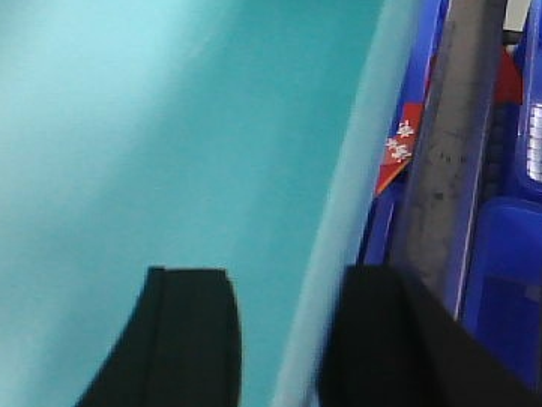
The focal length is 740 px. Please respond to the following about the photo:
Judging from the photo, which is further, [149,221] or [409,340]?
[149,221]

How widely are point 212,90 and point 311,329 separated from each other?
125mm

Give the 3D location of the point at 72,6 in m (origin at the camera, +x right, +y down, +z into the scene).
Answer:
(-0.062, -0.061, 0.226)

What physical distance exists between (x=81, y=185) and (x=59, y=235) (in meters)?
0.02

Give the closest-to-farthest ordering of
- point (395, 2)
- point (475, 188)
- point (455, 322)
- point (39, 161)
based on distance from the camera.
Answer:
point (455, 322)
point (395, 2)
point (39, 161)
point (475, 188)

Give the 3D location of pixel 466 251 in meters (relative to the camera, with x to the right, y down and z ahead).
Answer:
(0.089, 0.022, 0.345)

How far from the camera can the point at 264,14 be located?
23.0cm

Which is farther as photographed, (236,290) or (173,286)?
(236,290)

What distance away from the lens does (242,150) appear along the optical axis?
21.8 cm

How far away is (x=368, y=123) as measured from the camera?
0.464ft

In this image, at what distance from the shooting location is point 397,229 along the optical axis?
1.163 ft

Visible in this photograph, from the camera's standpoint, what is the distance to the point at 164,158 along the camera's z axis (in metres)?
0.21

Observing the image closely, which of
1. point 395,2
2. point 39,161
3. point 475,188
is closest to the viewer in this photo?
point 395,2

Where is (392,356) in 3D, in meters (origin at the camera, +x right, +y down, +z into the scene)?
(0.016, 0.020, 0.100)

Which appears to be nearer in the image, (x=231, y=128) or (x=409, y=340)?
(x=409, y=340)

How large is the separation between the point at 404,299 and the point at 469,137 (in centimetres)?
29.3

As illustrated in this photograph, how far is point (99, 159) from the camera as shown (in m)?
0.22

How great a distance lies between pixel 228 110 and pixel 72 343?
3.29 inches

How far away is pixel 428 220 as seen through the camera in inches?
13.88

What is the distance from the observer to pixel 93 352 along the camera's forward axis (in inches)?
9.08

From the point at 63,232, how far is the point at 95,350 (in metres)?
0.04

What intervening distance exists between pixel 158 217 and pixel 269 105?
1.83 inches

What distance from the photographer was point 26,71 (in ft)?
0.72
